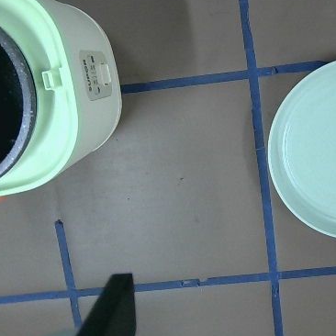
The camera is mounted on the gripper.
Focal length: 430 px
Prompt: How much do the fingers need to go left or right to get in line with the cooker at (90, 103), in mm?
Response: It's 128 mm to the left.

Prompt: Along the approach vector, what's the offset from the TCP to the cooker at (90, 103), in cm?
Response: 20.3 cm forward.

